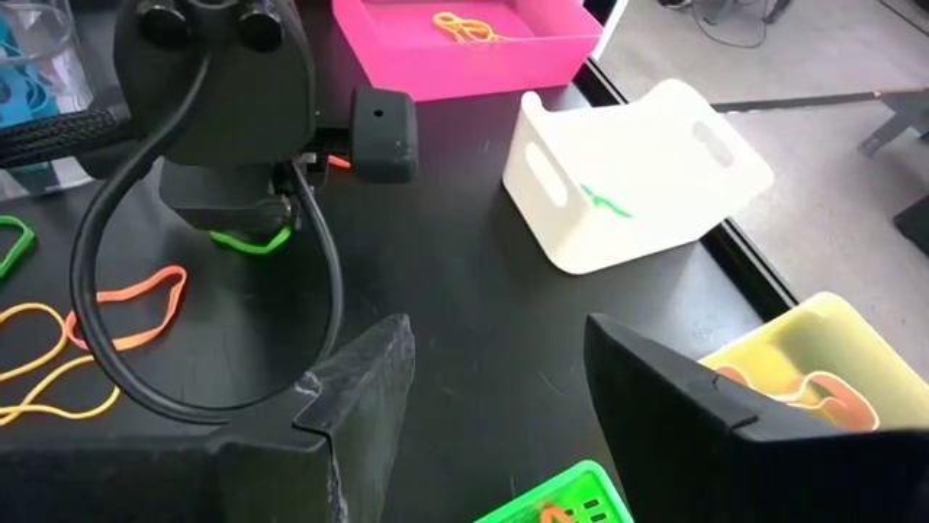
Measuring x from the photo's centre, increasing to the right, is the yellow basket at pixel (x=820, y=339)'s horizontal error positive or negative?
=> positive
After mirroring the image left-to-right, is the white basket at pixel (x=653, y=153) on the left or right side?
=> left
